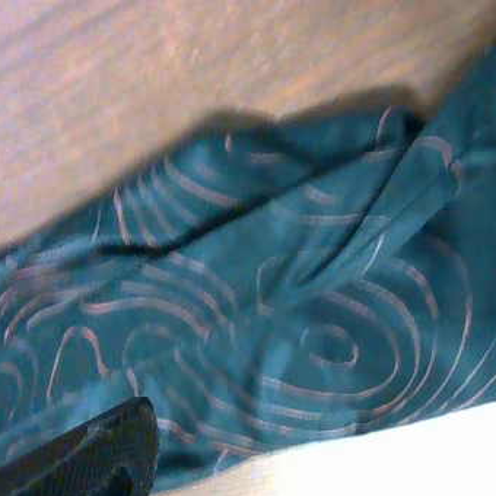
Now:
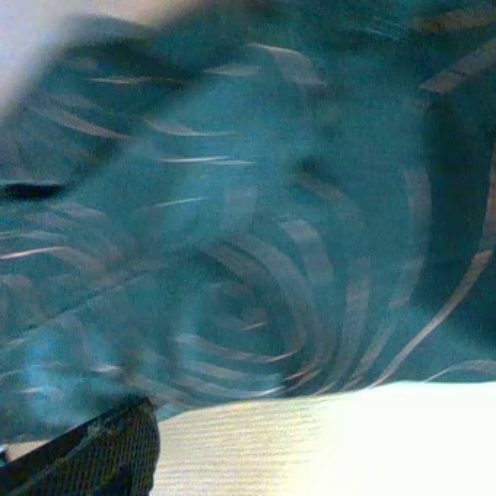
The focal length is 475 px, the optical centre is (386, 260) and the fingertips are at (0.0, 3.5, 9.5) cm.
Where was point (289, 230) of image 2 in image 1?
[401, 276]
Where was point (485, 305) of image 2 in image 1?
out of view
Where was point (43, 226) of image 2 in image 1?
[138, 279]
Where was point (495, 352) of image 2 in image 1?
out of view
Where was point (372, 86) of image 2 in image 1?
[492, 171]
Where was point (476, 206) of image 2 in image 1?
out of view
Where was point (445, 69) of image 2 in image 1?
out of view
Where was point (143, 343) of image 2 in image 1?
[219, 390]
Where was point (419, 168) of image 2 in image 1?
out of view
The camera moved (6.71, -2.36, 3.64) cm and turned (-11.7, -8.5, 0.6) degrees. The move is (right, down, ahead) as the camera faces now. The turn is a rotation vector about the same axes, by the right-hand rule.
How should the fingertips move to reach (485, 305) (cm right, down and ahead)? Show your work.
In image 1: out of view, so can't triangulate
Depth by eye ~ 15.1 cm
Right of the camera = (x - centre x) * depth / focal length = (485 - 386) * 15.1 / 475 = 3.1 cm
Down from the camera = (y - centre y) * depth / focal length = (305 - 260) * 15.1 / 475 = 1.4 cm
From the fingertips = (right, down, depth) - fingertips = (3.1, 1.4, 15.1) - (0.0, 3.5, 9.5) = (3.1, -2.1, 5.6) cm
If I closed now, would that point be between the fingertips? no
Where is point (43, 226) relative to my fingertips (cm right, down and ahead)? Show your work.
In image 1: (138, 279)
Lens distortion: small
Without the rotation = (138, 279) rotated by (11.7, 8.5, -0.6) degrees = (219, 185)
Disparity in x = 219 - 43 = 176 px
Pixels from centre = 219 - 386 = -167 px
Depth = (focal length * move right - pixels from centre * move ahead) / disparity = (475 * 6.71 - (-167) * 3.64) / 176 = (3187.25 - (-607.88)) / 176 = 3795.13 / 176 = 21.6 cm
Right of the camera ~ -15.8 cm
Down from the camera ~ -1.5 cm
From the fingertips = (right, down, depth) - fingertips = (-15.8, -1.5, 21.6) - (0.0, 3.5, 9.5) = (-15.8, -5.0, 12.1) cm
If I closed now, would that point be between the fingertips? no
